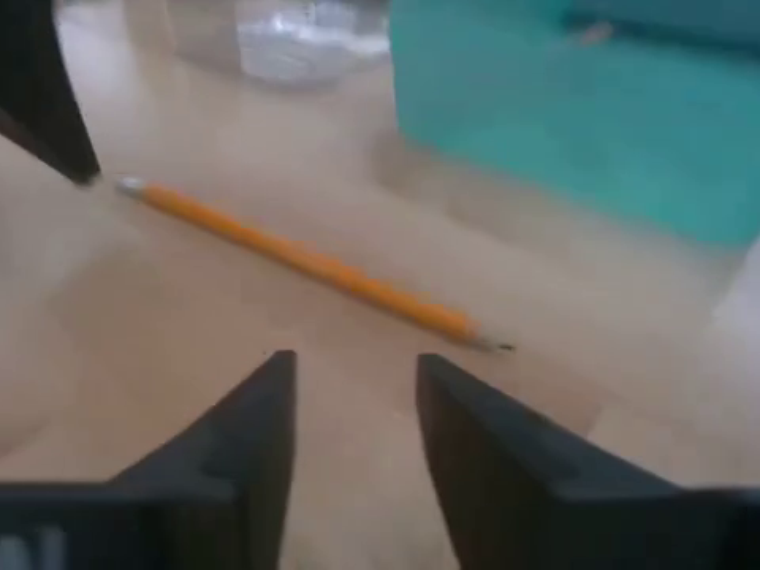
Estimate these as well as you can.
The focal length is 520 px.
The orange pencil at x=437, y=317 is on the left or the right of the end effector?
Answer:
right
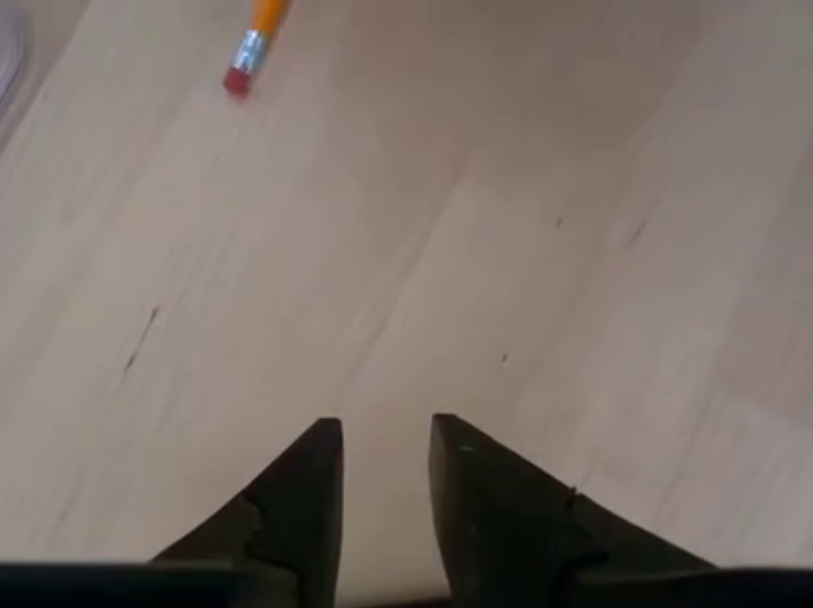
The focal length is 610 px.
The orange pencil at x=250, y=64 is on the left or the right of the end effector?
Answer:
left
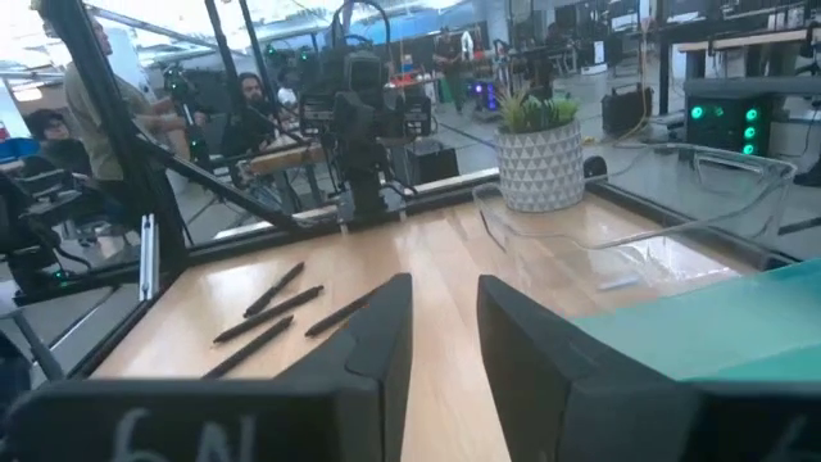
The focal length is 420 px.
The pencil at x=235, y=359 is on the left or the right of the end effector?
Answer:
left
